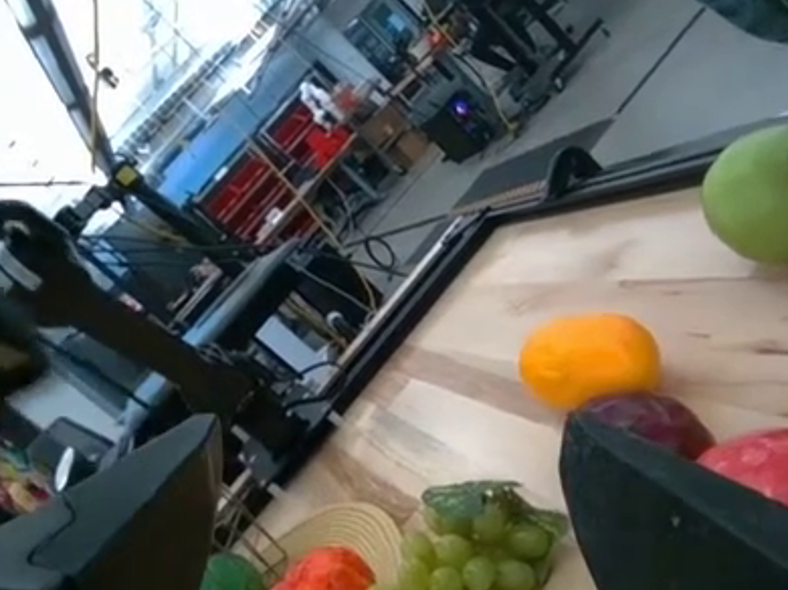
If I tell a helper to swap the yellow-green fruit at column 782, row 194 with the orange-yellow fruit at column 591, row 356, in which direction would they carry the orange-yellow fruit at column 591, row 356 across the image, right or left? right
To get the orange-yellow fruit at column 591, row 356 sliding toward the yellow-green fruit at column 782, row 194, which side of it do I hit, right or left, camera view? left
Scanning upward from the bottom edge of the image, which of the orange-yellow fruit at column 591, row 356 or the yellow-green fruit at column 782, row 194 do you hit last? the yellow-green fruit
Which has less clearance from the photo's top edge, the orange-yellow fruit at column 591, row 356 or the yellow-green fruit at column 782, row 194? the yellow-green fruit
